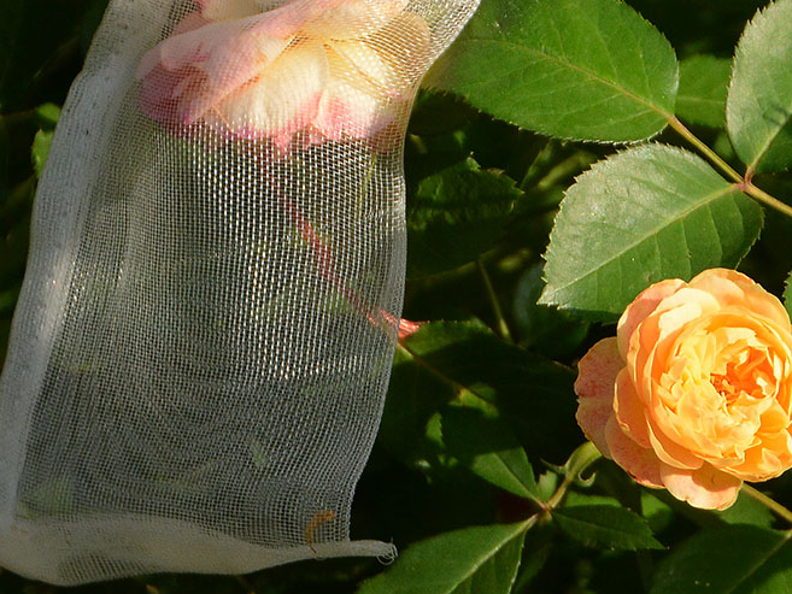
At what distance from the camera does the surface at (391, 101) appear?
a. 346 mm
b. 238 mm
a
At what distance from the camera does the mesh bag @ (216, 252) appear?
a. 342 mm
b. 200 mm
a
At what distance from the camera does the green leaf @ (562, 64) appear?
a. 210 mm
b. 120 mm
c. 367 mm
c
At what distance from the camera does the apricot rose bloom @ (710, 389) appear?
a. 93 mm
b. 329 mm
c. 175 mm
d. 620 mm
b
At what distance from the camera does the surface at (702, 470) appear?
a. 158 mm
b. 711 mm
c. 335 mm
c
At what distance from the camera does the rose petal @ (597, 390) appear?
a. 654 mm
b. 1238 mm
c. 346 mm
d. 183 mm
c
